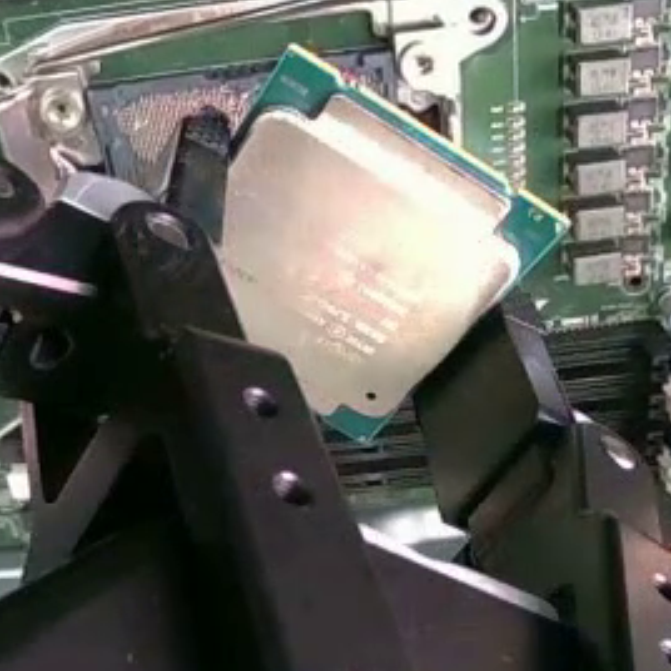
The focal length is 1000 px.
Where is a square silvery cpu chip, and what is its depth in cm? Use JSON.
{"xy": [366, 266], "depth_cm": 14.5}
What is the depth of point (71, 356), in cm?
11.2
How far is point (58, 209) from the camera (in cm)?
12.0
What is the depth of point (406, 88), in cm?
19.2
